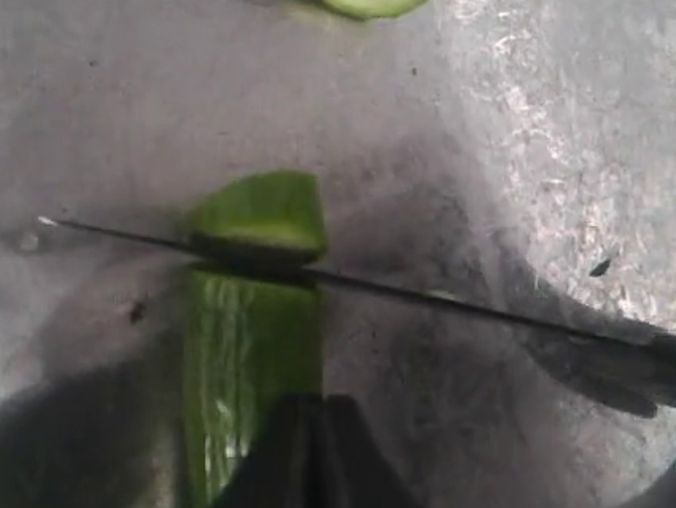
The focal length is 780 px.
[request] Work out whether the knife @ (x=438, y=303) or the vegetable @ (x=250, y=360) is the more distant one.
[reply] The knife.
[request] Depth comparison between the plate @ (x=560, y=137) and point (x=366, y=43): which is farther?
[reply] The plate @ (x=560, y=137).
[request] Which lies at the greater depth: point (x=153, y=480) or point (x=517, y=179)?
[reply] Point (x=517, y=179).
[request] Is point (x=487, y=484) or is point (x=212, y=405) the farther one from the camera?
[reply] Point (x=487, y=484).
